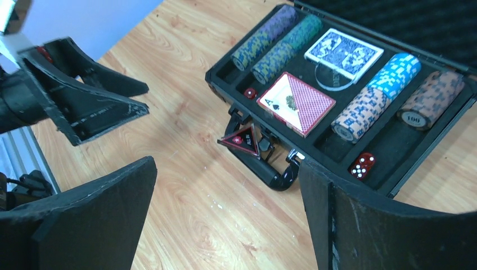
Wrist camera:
Would you say the case at <426, 29> is less than 710 mm from the gripper's fingertips?
(A) Yes (B) No
Answer: A
The distance from the gripper fingertips to the handle at <279, 182> is what?
(A) 466 mm (B) 309 mm (C) 205 mm (D) 136 mm
Answer: C
